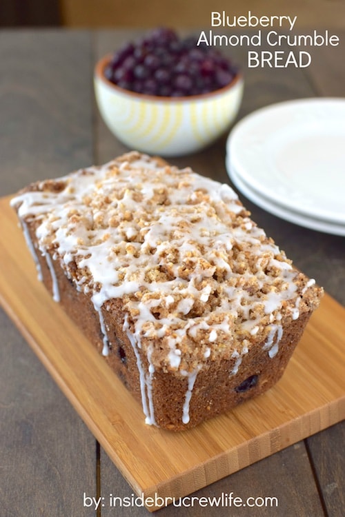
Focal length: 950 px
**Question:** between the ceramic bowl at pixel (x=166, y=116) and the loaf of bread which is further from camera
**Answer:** The ceramic bowl.

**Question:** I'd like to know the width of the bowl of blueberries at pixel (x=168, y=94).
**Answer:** Approximately 13.3 centimeters.

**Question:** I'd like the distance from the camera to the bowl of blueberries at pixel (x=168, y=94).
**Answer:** Approximately 85.4 centimeters.

